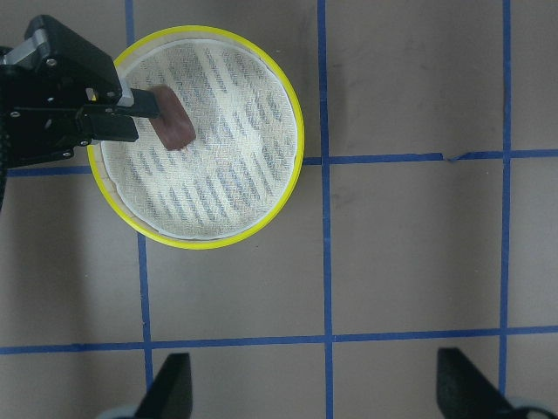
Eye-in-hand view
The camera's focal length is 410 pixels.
<question>How far from the camera would you say the spot at [403, 90] is?</question>
<answer>approx. 51.8 centimetres</answer>
<question>What's the depth of the spot at [216, 168] in this frame?</question>
<answer>approx. 44.1 centimetres</answer>
<question>The spot at [234, 65] or the spot at [414, 135]: which one is farther away from the camera?</question>
<answer>the spot at [414, 135]</answer>
<question>Which is the more distant of the spot at [273, 139] and the spot at [324, 61]?</question>
<answer>the spot at [324, 61]</answer>
<question>Along the viewing direction, how far away is the spot at [92, 120]?</question>
<answer>approx. 28.6 centimetres</answer>
